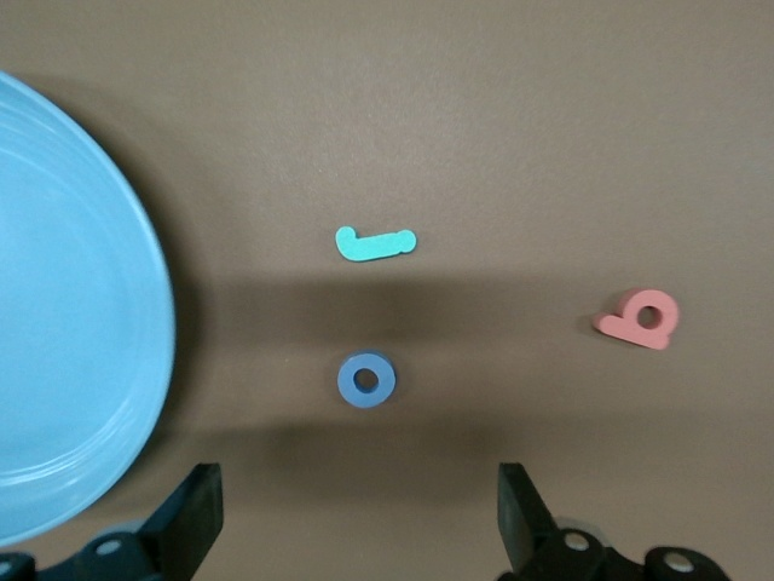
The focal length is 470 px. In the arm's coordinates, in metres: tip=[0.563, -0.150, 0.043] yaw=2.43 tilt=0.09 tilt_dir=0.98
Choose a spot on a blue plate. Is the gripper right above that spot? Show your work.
Blue plate: at (87, 314)
Where the gripper would land: (366, 412)
Gap right in the picture: about -0.116 m
Gap up in the picture: about 0.050 m
Picture right, in the arm's axes = (cos(yaw), sin(yaw)) = (cos(2.43), sin(2.43)) = (-0.757, 0.653)
Picture up, in the arm's axes = (-sin(yaw), cos(yaw)) = (-0.653, -0.757)
Move = gap right * picture right + gap up * picture up = -0.116 * (-0.757, 0.653) + 0.050 * (-0.653, -0.757) = (0.055, -0.114) m
New position = tip + move = (0.563, -0.150) + (0.055, -0.114) = (0.618, -0.264) m
Distance to move = sqrt(0.055^2 + (-0.114)^2) = 0.127 m
Lined up (within 0.02 m)? 0.127 >= 0.02, so no
